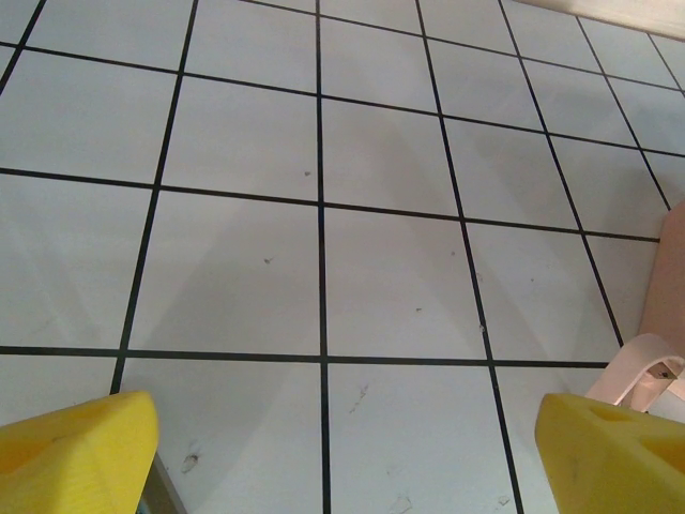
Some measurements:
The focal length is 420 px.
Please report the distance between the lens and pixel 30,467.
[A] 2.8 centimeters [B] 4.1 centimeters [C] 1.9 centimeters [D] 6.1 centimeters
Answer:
D
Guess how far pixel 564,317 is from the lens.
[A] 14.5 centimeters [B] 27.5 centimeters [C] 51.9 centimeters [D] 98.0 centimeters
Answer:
B
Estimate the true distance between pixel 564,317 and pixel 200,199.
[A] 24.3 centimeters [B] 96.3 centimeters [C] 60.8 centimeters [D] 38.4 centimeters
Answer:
A
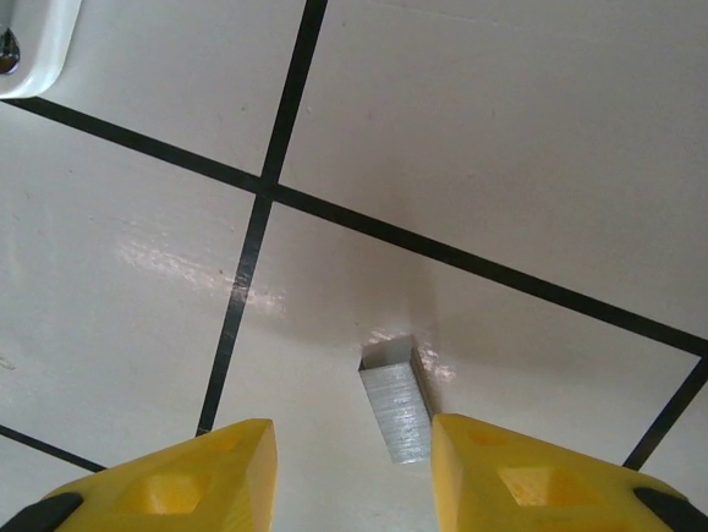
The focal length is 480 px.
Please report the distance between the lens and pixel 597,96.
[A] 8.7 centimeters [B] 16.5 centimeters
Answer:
A
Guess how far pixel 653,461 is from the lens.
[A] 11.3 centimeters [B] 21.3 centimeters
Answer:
A
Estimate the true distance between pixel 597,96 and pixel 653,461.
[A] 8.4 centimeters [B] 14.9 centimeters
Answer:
A
